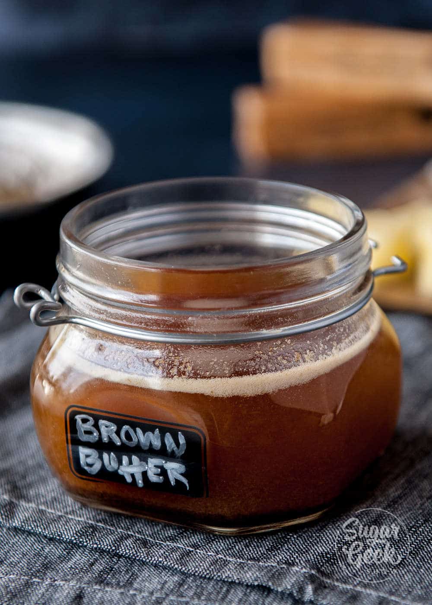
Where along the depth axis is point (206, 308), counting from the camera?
I'd say 0.327 meters.
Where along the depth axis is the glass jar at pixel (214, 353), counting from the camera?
I'd say 0.330 meters.
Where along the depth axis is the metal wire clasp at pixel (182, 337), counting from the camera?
I'd say 0.330 meters.
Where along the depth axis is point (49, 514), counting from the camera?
I'd say 0.365 meters.
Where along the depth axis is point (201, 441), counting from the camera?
I'd say 0.329 meters.
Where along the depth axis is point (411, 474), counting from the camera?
I'd say 0.379 meters.
